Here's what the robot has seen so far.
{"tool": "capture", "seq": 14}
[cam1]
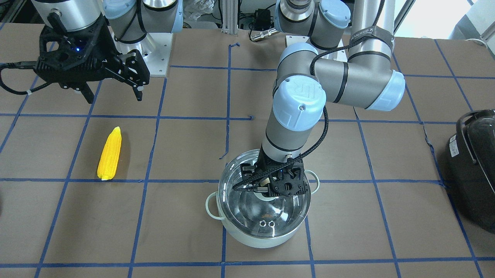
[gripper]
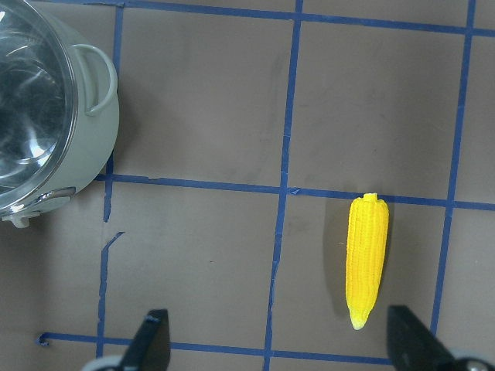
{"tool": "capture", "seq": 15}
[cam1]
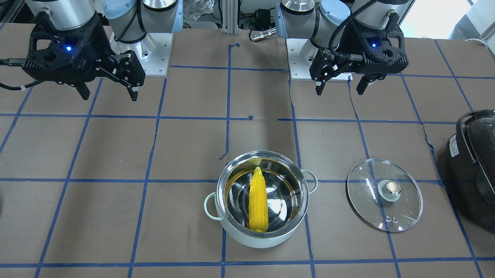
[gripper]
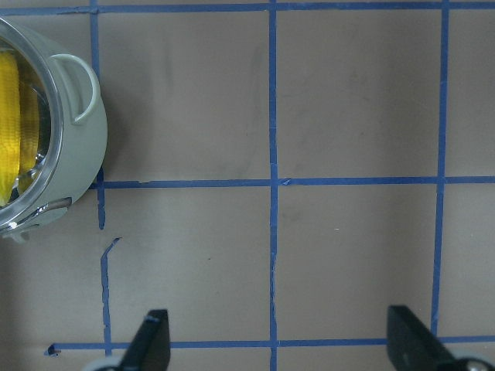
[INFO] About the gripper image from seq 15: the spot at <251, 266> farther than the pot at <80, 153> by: 10.6 cm.
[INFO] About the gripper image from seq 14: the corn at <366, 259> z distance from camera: 46.1 cm.
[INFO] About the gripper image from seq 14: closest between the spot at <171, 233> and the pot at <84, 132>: The pot at <84, 132>.
